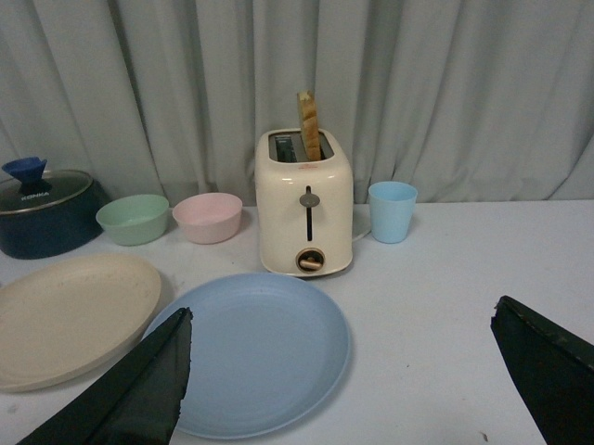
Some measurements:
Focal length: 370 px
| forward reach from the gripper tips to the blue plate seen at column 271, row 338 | 0.231 m. |
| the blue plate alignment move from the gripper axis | Left 0.039 m and down 0.259 m. |
